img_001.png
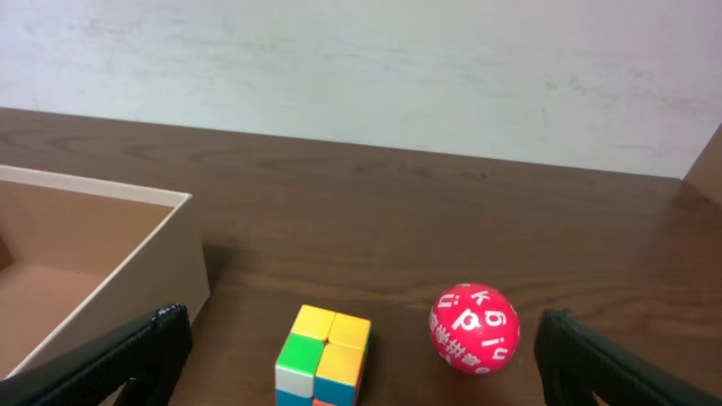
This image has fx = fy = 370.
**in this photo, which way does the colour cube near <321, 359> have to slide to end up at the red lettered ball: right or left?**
Right

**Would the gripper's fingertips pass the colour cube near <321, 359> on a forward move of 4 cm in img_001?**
No

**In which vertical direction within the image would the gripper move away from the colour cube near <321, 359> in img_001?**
Up

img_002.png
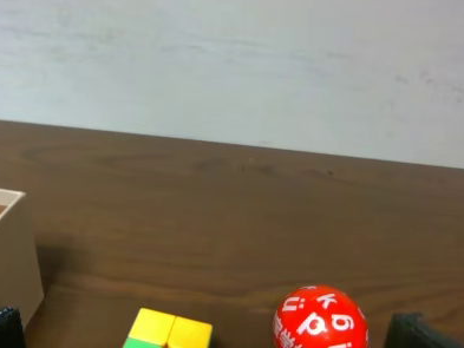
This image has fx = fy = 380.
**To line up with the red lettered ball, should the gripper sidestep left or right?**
Right

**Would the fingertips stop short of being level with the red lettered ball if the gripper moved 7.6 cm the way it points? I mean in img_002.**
Yes

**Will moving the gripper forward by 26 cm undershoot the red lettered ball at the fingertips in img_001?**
No

